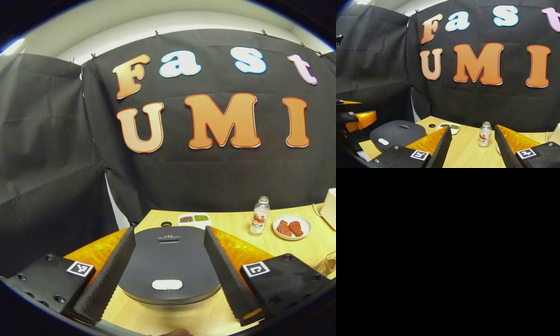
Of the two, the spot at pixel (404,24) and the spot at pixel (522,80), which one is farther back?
The spot at pixel (404,24).
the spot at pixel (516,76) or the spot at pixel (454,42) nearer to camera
The spot at pixel (516,76).
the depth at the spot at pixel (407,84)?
132.0 cm.
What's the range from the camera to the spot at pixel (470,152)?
43.9 cm.
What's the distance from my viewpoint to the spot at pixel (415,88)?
121.7 cm.
